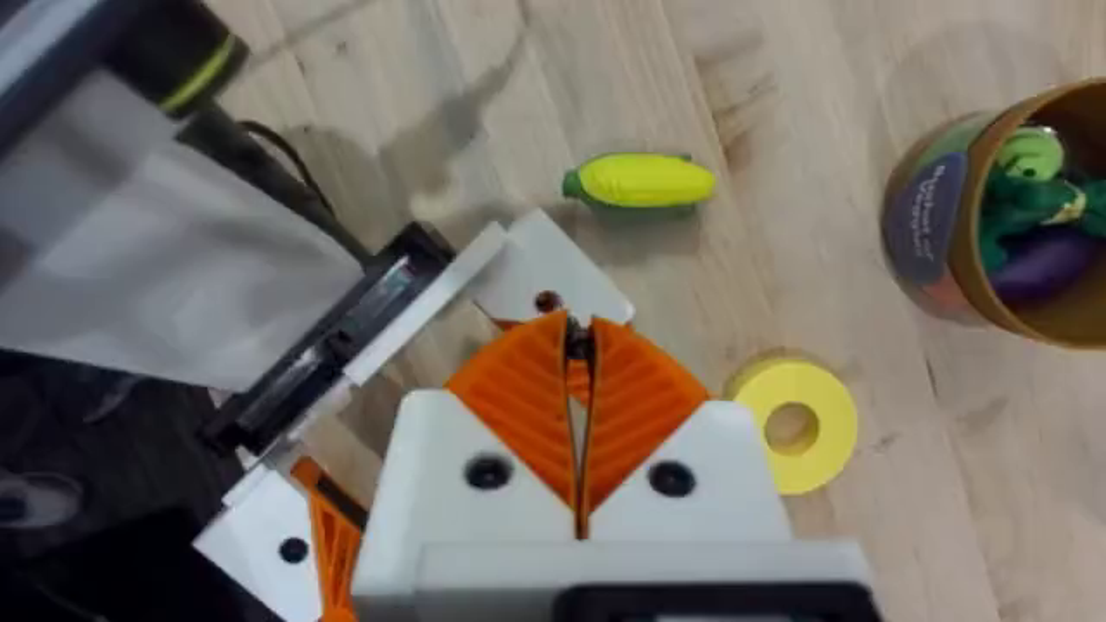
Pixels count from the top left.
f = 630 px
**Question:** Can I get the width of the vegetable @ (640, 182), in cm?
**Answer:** 3.3cm

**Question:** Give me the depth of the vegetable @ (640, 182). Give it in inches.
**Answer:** 14.4in

